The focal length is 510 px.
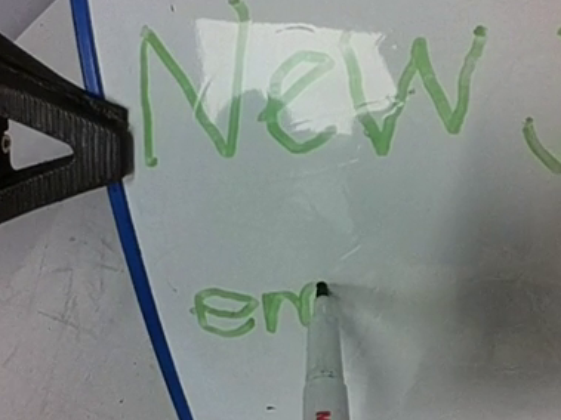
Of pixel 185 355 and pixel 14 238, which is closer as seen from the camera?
pixel 185 355

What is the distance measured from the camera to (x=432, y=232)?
4.77 inches

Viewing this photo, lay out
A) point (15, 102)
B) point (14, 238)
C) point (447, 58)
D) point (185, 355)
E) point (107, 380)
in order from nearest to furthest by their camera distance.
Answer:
point (447, 58), point (15, 102), point (185, 355), point (107, 380), point (14, 238)

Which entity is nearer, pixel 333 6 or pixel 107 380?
pixel 333 6

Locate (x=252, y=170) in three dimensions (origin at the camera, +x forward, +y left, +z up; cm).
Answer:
(12.8, 0.7, 1.0)

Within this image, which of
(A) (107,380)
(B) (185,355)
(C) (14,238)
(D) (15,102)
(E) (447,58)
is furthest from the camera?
(C) (14,238)

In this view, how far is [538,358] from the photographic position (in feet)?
0.413

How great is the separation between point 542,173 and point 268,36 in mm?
71

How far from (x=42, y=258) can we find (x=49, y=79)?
0.764ft

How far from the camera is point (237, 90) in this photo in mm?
121

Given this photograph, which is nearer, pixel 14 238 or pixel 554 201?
pixel 554 201

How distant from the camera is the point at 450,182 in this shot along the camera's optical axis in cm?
11.5

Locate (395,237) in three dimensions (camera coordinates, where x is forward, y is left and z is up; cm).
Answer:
(12.4, -2.9, -0.7)

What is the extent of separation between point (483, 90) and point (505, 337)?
0.067m

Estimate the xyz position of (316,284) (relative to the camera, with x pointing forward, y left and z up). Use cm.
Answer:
(13.7, -1.0, -2.0)

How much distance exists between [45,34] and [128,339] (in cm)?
43.6

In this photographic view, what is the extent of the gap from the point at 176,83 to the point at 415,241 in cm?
7.2

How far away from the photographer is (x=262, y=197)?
131 mm

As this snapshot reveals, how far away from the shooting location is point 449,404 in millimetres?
140

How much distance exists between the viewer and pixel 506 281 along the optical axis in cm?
12.0

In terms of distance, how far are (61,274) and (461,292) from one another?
0.276m

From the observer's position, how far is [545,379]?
12.8 centimetres

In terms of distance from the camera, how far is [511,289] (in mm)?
120
